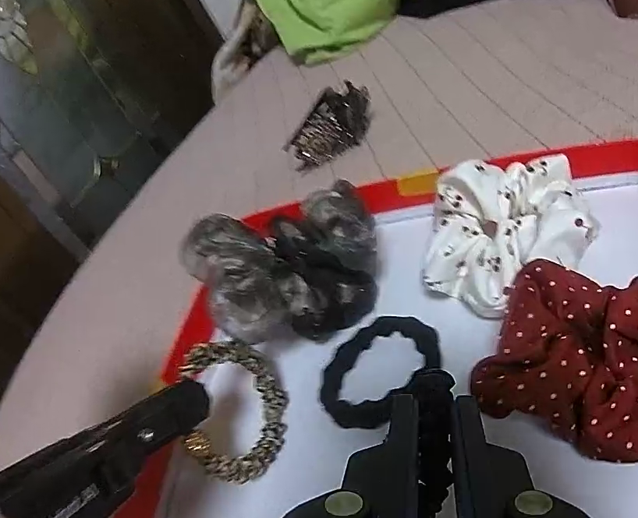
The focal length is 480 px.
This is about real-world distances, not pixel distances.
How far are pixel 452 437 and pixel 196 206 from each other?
15.91 inches

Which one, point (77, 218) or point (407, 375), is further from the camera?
point (77, 218)

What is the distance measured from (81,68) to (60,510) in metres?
0.95

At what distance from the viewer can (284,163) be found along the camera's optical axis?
0.43 meters

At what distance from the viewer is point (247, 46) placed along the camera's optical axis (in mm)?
748

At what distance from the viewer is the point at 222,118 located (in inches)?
24.30

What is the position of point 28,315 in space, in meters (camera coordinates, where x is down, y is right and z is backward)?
(0.093, -0.558, -0.783)

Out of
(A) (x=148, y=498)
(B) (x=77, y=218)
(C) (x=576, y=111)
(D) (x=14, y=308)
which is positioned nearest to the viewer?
(A) (x=148, y=498)

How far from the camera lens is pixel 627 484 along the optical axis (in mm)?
124

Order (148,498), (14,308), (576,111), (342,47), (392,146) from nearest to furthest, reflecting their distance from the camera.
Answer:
(148,498)
(576,111)
(392,146)
(342,47)
(14,308)

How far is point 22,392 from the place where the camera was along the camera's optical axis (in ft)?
1.41

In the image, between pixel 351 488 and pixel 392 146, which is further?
pixel 392 146

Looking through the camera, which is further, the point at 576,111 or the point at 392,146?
the point at 392,146

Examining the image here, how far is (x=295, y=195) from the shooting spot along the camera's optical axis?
1.237 ft

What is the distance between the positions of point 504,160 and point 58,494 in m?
0.24

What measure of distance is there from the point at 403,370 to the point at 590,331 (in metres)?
0.09

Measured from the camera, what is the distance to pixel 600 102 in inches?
11.21

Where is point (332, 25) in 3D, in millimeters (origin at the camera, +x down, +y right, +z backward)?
(-274, 4, -519)

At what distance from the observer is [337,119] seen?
0.38 m

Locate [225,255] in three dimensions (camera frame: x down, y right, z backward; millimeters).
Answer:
(-2, -46, -232)

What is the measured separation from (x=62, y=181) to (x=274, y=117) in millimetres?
551

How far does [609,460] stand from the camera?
0.435 feet

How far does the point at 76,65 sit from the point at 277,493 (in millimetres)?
931
